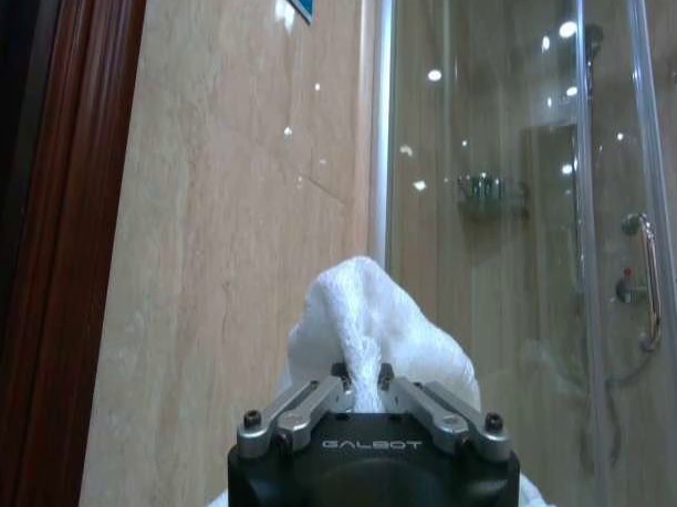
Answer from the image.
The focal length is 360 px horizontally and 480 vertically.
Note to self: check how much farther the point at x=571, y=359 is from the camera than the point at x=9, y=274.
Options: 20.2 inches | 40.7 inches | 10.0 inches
10.0 inches
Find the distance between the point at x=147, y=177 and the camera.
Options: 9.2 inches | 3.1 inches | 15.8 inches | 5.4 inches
15.8 inches
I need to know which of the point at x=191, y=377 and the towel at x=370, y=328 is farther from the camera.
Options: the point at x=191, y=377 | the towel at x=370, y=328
the point at x=191, y=377
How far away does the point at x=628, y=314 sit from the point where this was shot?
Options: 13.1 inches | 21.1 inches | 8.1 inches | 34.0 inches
21.1 inches
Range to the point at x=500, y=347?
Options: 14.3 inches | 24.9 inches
24.9 inches
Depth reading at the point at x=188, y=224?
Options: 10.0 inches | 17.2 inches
17.2 inches
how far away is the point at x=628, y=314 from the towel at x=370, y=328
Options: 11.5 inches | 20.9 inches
20.9 inches
